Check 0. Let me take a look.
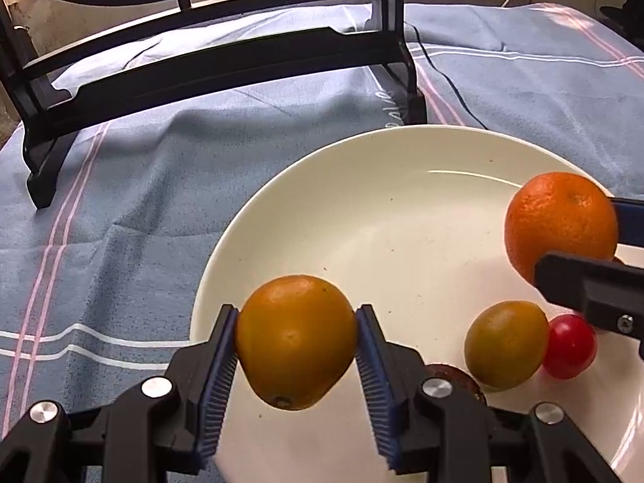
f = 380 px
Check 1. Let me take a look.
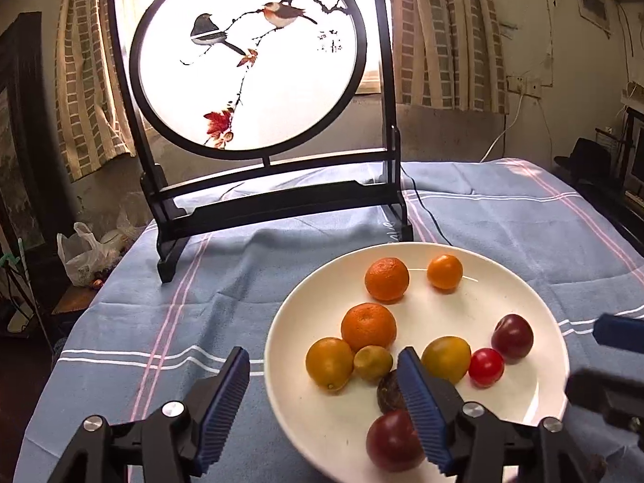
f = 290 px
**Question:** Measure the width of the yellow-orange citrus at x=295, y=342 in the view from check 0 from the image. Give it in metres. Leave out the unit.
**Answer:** 0.038

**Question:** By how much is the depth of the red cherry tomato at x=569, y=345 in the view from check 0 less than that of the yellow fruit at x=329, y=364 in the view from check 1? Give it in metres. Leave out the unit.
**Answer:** 0.069

